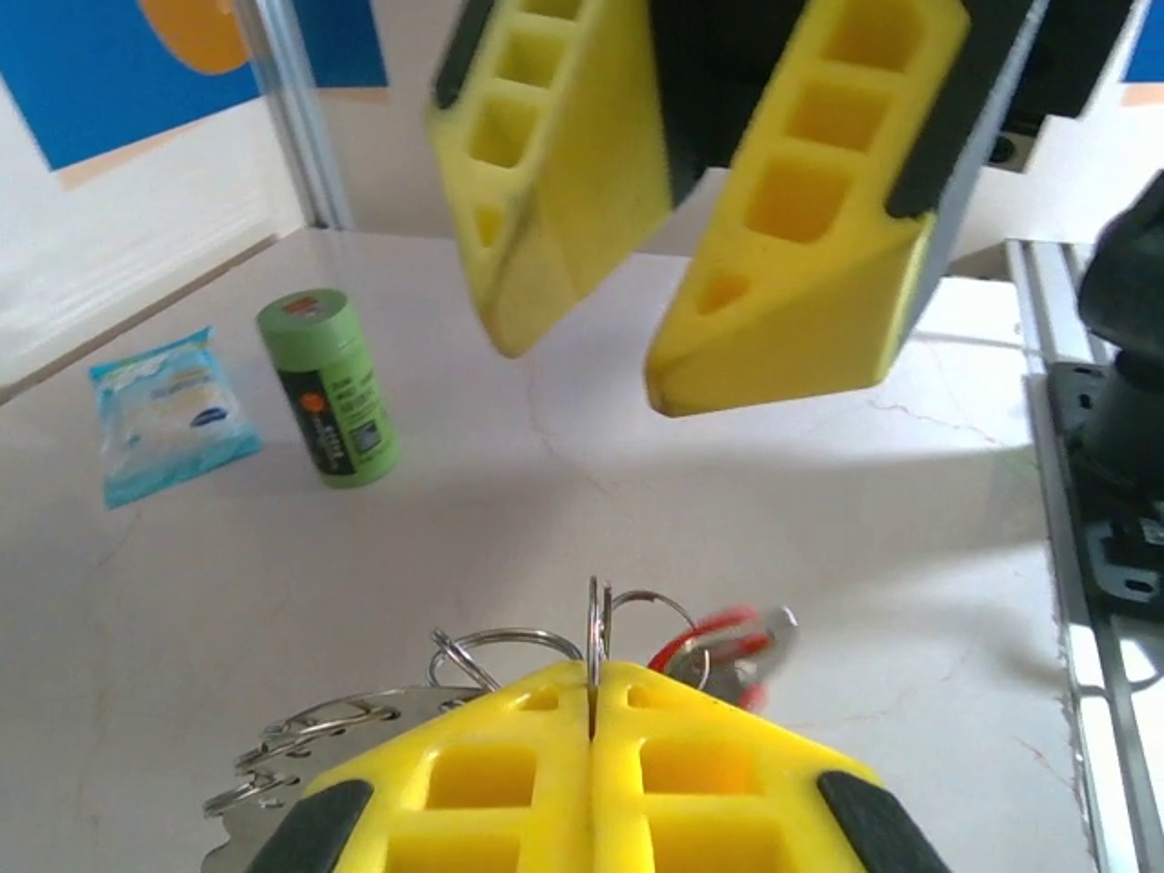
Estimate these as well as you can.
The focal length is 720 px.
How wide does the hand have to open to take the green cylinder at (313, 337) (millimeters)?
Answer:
Roughly 46 millimeters.
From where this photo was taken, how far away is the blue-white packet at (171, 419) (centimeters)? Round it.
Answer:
Roughly 48 centimeters.
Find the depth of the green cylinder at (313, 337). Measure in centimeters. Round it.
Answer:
Roughly 37 centimeters.
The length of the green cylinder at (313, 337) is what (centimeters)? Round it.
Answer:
Roughly 11 centimeters.
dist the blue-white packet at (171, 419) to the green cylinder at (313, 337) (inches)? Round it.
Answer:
Roughly 7 inches.
